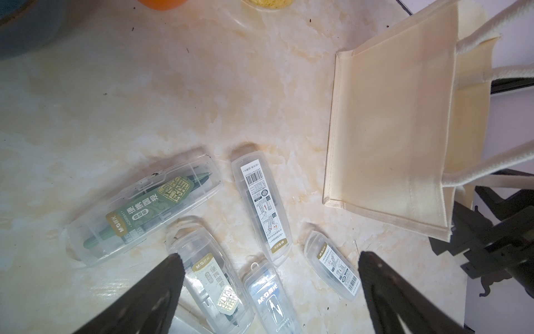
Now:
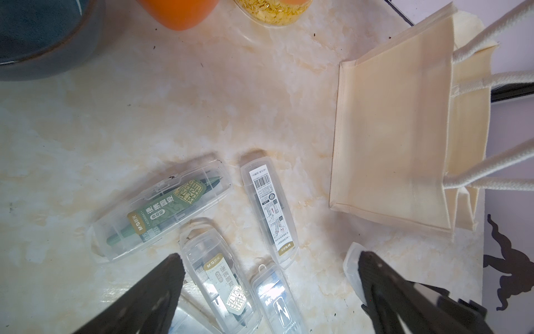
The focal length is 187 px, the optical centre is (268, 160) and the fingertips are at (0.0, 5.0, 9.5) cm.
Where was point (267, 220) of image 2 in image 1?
[260, 217]
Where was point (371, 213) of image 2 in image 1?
[366, 210]
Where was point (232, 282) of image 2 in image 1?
[223, 282]
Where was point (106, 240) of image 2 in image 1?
[83, 244]
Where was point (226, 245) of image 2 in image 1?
[217, 244]
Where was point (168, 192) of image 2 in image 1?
[151, 190]
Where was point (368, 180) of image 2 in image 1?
[363, 176]
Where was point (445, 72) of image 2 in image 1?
[448, 64]
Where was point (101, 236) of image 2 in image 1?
[77, 239]
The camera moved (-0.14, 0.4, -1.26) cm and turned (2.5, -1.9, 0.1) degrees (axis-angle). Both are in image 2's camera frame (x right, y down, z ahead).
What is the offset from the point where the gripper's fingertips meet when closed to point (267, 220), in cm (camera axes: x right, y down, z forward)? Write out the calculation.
In image 1: (260, 217)
Lens distortion: small
With the camera's turn undone = (260, 217) rotated by (-2.5, 1.9, -0.1) degrees = (266, 226)
Shift in y = 226 - 220 = 6 px, too small to triangulate
Estimated depth ≈ 23.3 cm
Right of the camera ≈ -0.1 cm
Down from the camera ≈ 7.0 cm
From the fingertips = (right, down, depth) - fingertips = (-0.1, 7.0, 23.3) - (0.0, 5.0, 9.5) = (-0.1, 2.0, 13.8) cm
Between the fingers? no
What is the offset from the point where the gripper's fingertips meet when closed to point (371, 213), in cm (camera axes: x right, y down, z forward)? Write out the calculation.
In image 1: (366, 210)
Lens distortion: small
With the camera's turn undone = (366, 210) rotated by (-2.5, 1.9, -0.1) degrees = (375, 220)
Shift in y = 220 - 213 = 7 px, too small to triangulate
Estimated depth ≈ 26.0 cm
Right of the camera ≈ 14.3 cm
Down from the camera ≈ 6.9 cm
From the fingertips = (right, down, depth) - fingertips = (14.3, 6.9, 26.0) - (0.0, 5.0, 9.5) = (14.3, 1.9, 16.5) cm
Between the fingers? no
